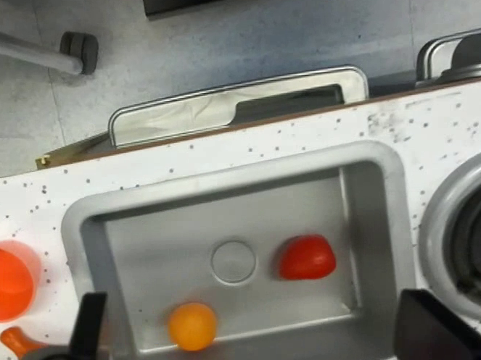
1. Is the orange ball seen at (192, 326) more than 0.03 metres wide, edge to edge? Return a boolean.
True
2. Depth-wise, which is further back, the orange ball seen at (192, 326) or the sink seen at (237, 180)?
orange ball
